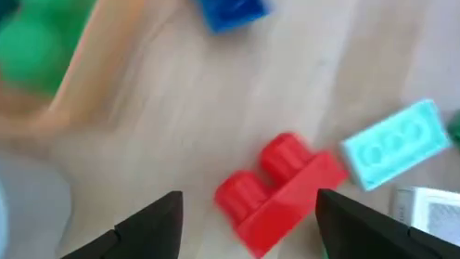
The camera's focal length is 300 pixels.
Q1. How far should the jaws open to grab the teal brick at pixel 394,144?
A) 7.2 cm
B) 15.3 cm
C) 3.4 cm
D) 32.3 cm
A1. C)

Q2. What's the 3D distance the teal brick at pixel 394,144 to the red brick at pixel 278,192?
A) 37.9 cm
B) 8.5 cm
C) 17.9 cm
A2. B)

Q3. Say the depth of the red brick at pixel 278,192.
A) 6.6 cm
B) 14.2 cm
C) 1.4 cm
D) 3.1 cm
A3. B)

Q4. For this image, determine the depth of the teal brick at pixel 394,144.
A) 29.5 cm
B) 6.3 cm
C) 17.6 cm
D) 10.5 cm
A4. C)

